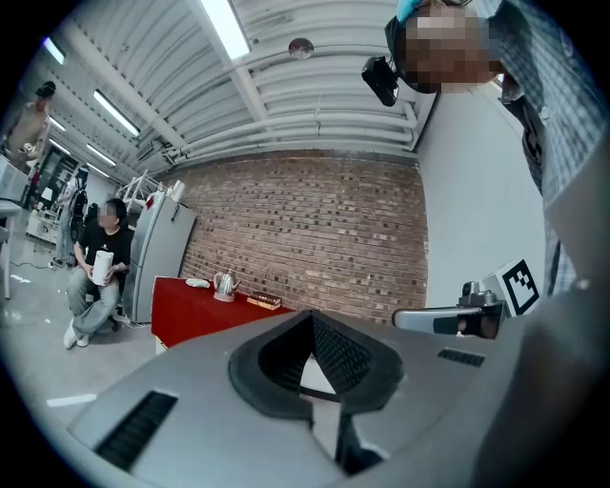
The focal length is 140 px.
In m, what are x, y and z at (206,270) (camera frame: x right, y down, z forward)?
(-1.145, 0.333, 1.449)

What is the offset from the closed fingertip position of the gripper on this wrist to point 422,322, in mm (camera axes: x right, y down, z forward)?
(128, 41, 16)

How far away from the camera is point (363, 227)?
3.987 feet

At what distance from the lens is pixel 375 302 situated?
3.401 ft

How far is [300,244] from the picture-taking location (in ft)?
4.251

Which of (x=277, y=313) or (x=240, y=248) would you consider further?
(x=240, y=248)

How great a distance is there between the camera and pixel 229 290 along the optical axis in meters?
0.959

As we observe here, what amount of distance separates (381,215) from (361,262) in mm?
470

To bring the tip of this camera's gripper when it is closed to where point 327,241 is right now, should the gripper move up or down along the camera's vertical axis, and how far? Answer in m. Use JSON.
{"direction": "up", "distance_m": 0.052}

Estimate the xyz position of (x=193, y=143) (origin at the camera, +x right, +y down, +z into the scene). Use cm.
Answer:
(-174.8, -152.4, 162.5)

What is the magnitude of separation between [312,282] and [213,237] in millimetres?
1276

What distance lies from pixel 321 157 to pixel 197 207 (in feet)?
5.961

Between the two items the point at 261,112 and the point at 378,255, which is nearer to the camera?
the point at 378,255

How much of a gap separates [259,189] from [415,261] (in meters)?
1.740

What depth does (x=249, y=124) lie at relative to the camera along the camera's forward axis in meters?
1.339

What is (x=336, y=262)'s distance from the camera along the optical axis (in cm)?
118.6

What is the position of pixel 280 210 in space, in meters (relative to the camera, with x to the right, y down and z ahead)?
(-0.256, -0.320, 1.435)

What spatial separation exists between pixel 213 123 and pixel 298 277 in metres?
2.579

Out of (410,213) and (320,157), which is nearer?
(410,213)

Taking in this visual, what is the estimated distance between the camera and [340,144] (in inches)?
57.59

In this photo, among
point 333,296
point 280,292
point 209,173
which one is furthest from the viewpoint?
point 209,173

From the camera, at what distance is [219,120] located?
1.571 meters

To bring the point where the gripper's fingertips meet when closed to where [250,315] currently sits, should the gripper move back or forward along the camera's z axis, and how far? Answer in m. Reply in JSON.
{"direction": "forward", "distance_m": 0.682}

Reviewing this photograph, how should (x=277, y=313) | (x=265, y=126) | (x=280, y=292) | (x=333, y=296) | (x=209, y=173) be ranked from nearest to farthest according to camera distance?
1. (x=277, y=313)
2. (x=333, y=296)
3. (x=280, y=292)
4. (x=265, y=126)
5. (x=209, y=173)

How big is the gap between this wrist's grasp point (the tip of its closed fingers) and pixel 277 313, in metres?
1.012

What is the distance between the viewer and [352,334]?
0.218 ft

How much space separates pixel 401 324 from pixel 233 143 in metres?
2.317
